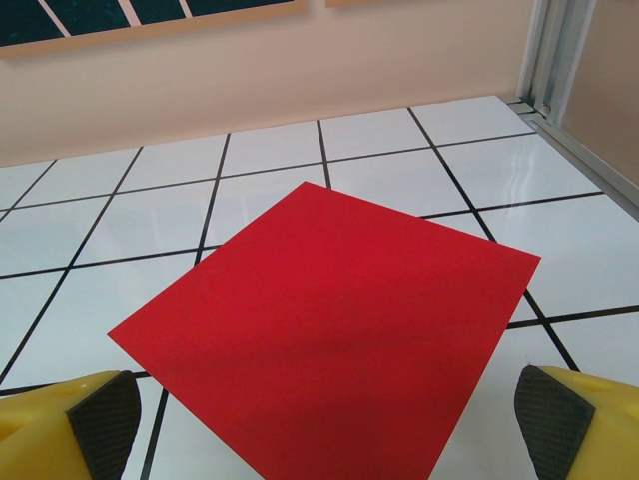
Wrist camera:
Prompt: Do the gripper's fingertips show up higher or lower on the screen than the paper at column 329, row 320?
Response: lower

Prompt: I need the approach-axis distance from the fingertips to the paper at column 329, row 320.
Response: 11.5 centimeters

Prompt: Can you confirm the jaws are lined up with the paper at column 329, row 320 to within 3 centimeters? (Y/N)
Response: N

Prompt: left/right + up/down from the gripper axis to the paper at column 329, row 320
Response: right by 0.4 centimeters / down by 6.7 centimeters

